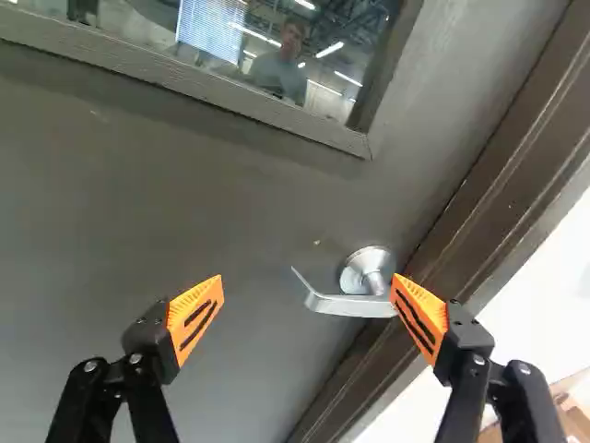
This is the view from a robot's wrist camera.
**Question:** depth of pixel (518, 374)
**Answer:** about 96 mm

**Question:** distance camera pixel (383, 273)
**Answer:** about 299 mm

**Question:** Which is closer to where the photo was taken from, pixel (555, 158) or pixel (418, 256)?
**Answer:** pixel (555, 158)

**Question:** Calculate the distance from pixel (276, 191) to pixel (299, 303).
**Answer:** about 171 mm

